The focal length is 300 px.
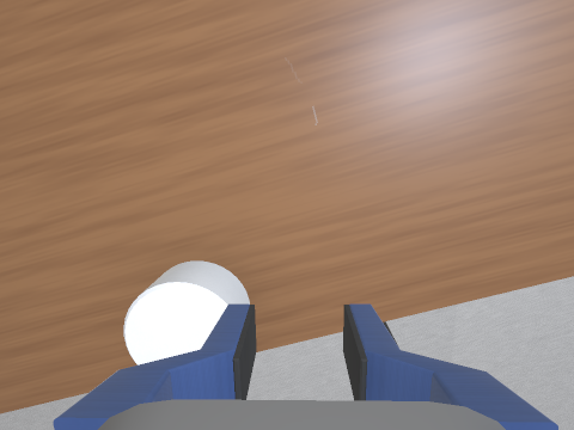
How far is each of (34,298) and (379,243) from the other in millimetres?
176

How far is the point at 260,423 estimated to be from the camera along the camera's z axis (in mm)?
39

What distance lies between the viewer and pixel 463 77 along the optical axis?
0.125 metres

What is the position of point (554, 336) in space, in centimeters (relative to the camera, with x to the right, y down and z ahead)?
(102.6, 46.5, 113.4)

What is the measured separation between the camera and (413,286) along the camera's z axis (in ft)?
0.477

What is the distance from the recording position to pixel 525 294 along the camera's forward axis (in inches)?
43.45

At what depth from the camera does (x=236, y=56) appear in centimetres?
12.7

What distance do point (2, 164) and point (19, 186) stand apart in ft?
0.040

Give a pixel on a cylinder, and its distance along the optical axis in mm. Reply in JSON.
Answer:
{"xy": [179, 311], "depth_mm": 123}

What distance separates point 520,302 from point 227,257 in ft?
4.462

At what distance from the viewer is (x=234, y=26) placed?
4.92 inches

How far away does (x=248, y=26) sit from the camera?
4.91 inches

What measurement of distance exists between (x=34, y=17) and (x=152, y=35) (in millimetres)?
50

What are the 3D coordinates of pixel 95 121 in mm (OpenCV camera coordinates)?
(-86, -42, 135)

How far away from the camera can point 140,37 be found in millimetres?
127
